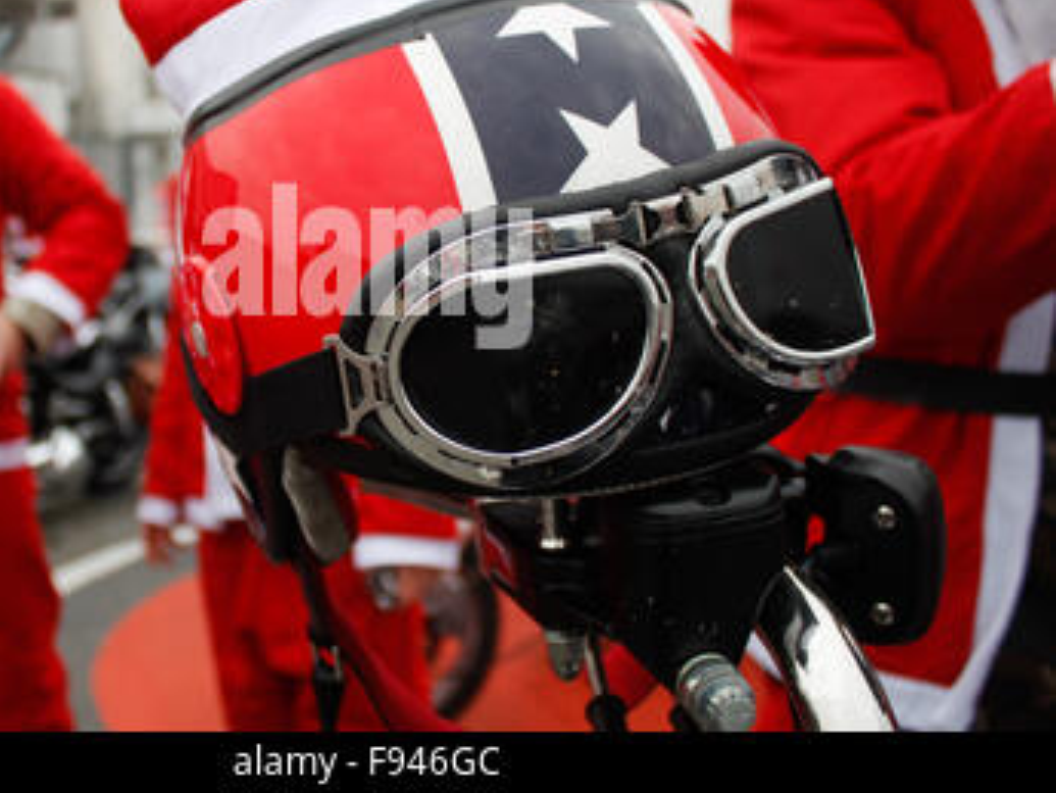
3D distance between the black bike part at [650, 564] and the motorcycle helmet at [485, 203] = 16.6 centimetres
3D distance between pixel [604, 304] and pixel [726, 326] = 5.3 centimetres
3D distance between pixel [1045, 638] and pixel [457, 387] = 44.8 centimetres
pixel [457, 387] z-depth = 66.8 centimetres
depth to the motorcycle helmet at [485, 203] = 66.4 centimetres
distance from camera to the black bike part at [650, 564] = 67.2 centimetres
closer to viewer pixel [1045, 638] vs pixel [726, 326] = pixel [726, 326]
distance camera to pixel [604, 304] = 65.6 centimetres
